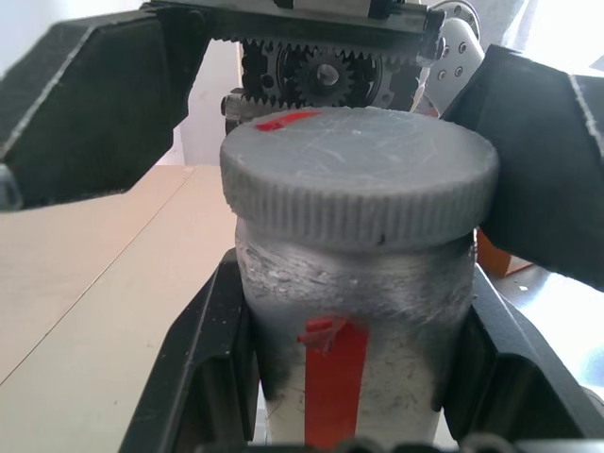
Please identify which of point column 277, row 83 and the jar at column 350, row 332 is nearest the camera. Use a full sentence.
Of point column 277, row 83 and the jar at column 350, row 332, the shallower in depth is the jar at column 350, row 332.
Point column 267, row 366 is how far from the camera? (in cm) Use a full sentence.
The camera sees point column 267, row 366 at a depth of 7.1 cm.
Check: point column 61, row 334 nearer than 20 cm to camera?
No
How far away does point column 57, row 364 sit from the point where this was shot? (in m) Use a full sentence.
Relative to the camera, point column 57, row 364 sits at a depth of 0.274 m.
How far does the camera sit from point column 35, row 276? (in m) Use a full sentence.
From the lens, point column 35, row 276 is about 0.370 m away.
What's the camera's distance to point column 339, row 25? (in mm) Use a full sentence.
The camera sees point column 339, row 25 at a depth of 89 mm.
